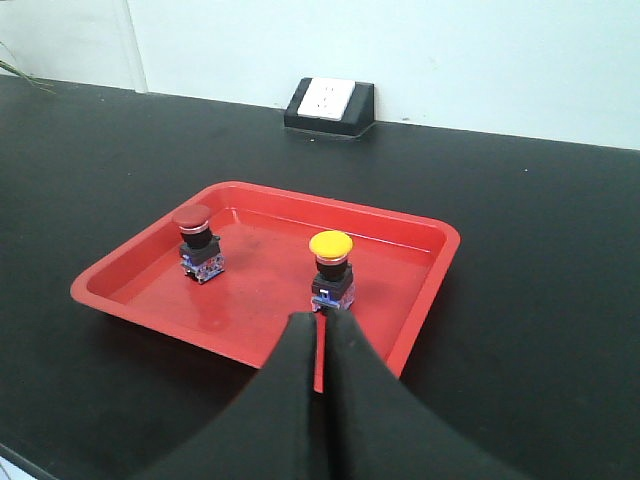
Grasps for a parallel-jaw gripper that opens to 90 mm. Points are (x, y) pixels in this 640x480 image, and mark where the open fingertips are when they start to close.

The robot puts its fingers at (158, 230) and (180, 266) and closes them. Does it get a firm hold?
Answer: No

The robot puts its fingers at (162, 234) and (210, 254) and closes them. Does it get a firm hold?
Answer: Yes

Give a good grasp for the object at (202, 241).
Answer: [[167, 243], [225, 231]]

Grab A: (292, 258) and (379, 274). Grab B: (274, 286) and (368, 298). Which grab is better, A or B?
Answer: A

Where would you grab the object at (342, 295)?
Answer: [[300, 270], [364, 267]]

